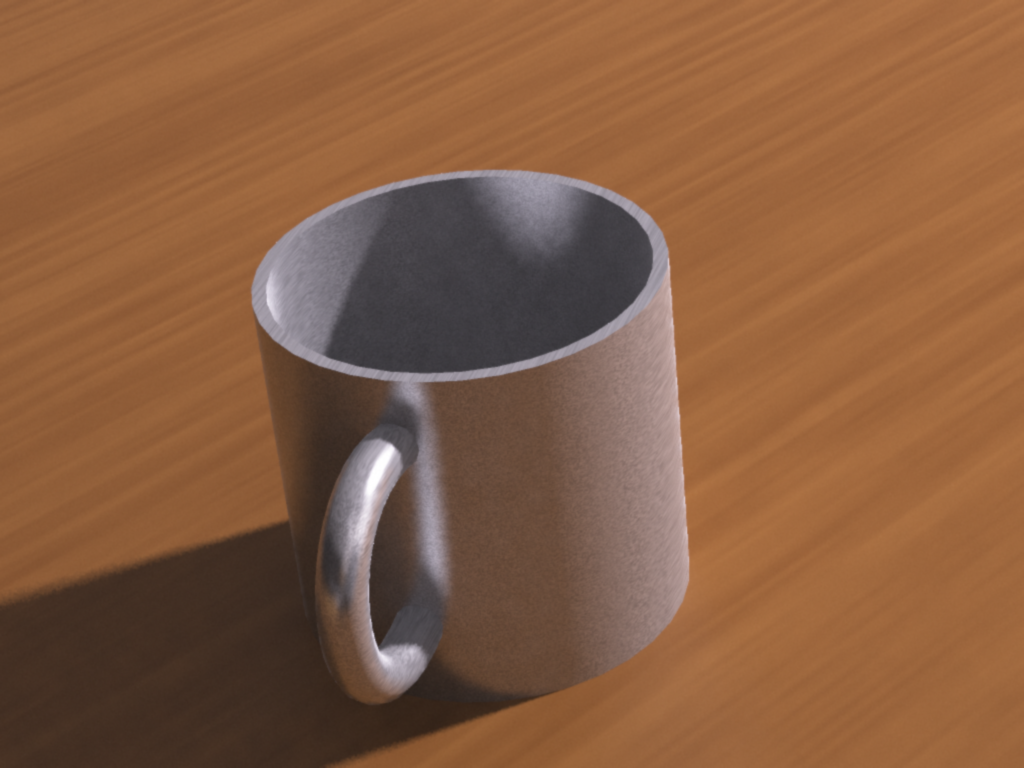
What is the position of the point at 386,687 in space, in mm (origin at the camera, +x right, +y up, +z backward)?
(-24, -57, -472)

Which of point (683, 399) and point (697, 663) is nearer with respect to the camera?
point (697, 663)

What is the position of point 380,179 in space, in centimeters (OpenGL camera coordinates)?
(-3.7, 5.7, -70.3)

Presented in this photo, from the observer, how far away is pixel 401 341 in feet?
1.805

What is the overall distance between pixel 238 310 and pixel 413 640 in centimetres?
18.1

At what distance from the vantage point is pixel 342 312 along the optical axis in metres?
0.537

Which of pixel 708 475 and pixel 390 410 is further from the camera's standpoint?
pixel 708 475

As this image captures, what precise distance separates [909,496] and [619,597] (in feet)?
0.275

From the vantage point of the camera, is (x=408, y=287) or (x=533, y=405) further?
(x=408, y=287)

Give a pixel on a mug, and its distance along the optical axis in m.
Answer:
[480, 464], 0.476 m

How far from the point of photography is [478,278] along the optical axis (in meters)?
0.546

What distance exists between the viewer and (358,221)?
531 mm

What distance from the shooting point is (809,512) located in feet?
1.808

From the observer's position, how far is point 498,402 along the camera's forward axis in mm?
469

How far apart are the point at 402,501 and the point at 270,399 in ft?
0.129

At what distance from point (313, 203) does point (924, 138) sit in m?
0.170

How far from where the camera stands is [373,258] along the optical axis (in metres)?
0.537

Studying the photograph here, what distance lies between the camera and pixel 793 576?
53.2 centimetres
